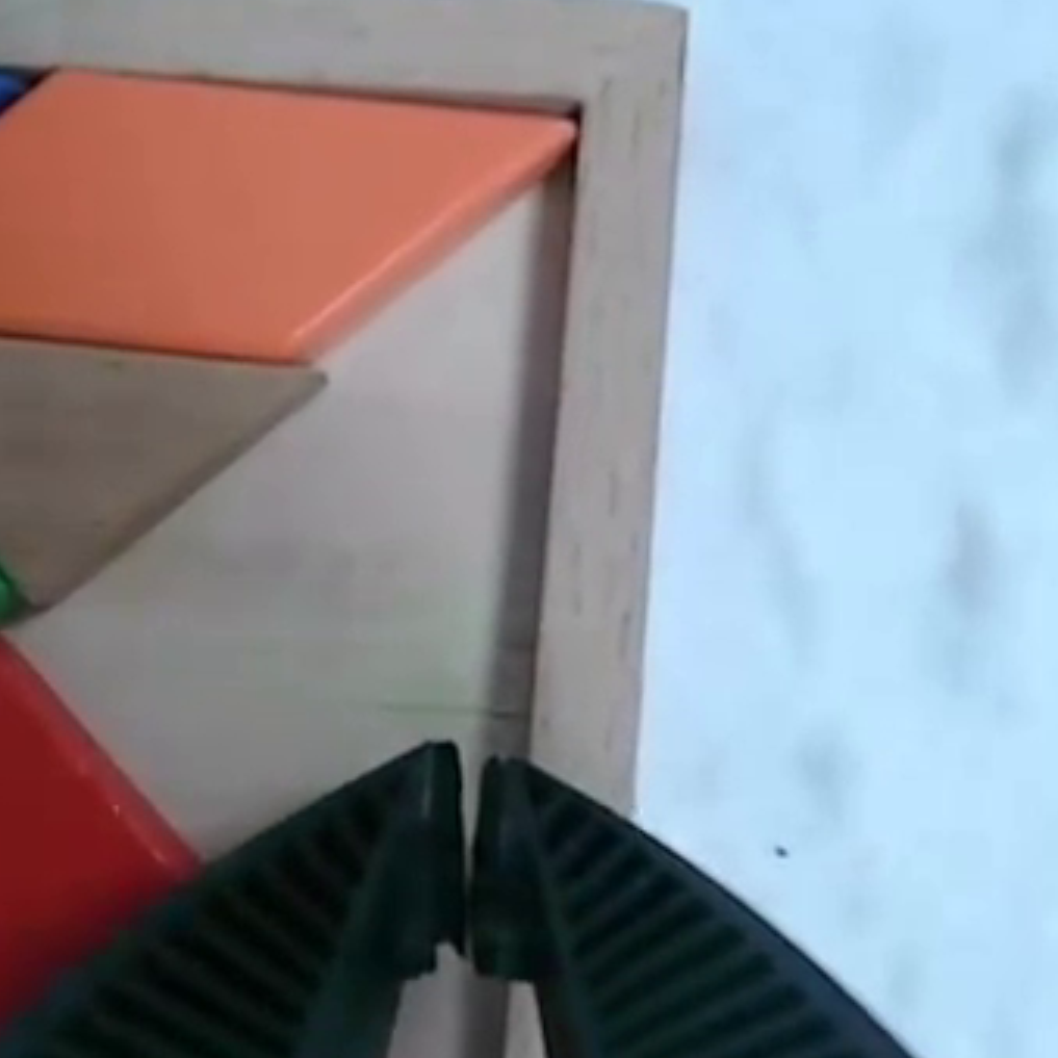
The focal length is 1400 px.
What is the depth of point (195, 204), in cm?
13.9
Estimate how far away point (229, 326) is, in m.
0.14
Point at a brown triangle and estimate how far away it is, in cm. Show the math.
Location: (60, 447)
Opposite edges: (39, 604), (66, 343)
Span in pixels = sqrt((66 - 39)^2 + (604 - 343)^2) = 262 px
Real span: about 2.6 cm
Depth = focal length * real span / span in pixels = 1400 * 2.6 / 262 = 13.9 cm
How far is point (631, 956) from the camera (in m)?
0.10
